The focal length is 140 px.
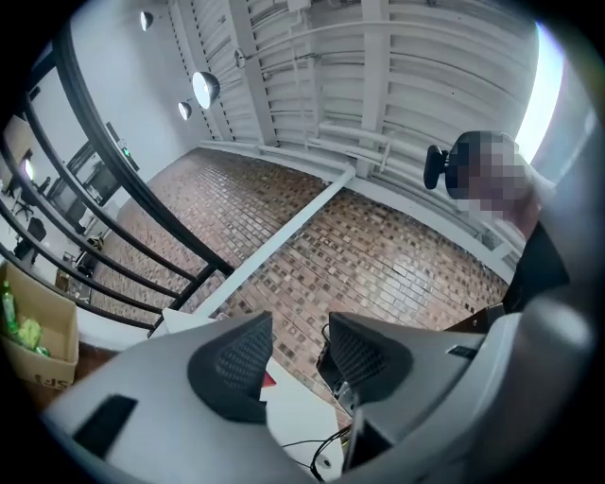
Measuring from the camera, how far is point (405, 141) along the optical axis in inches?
49.11

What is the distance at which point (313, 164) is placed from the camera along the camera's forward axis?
6.412 ft

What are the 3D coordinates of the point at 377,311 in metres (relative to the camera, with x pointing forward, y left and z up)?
(0.847, -0.533, -0.497)

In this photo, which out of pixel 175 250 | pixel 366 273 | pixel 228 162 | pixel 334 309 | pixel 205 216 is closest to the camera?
pixel 334 309

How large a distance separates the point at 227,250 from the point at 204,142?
188.73 inches

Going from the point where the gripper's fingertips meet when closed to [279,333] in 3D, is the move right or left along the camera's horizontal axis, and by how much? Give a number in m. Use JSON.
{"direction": "left", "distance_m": 0.144}

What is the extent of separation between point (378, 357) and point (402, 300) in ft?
3.681

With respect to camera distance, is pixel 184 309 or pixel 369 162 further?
pixel 369 162

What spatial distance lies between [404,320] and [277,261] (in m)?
1.051

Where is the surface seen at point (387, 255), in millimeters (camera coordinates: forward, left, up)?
(1063, -717, -137)

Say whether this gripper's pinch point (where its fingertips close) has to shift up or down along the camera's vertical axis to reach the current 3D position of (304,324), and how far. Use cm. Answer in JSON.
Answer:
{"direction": "down", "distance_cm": 51.7}

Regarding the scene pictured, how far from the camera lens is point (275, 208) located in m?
1.527

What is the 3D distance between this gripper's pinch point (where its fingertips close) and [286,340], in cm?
94.0

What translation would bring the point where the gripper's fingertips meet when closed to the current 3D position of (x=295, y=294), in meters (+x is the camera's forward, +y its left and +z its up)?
(0.883, 0.040, -0.348)

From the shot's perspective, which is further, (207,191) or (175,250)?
(207,191)

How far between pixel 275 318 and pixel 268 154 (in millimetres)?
2594

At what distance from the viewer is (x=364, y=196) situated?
1482 millimetres

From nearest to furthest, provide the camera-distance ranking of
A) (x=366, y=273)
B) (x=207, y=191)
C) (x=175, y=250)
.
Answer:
(x=366, y=273) < (x=175, y=250) < (x=207, y=191)

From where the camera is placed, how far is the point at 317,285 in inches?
39.85

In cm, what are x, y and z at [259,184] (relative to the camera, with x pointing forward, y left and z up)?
(184.3, 54.9, 74.3)

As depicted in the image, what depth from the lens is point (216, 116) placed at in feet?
9.417

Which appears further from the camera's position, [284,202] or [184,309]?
[284,202]

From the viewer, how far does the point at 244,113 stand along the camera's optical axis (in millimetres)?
2489

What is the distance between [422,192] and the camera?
1514 millimetres

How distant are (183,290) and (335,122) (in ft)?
8.343

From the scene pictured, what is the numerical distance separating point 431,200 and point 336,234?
1.511 m

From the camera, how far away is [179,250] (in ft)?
4.475
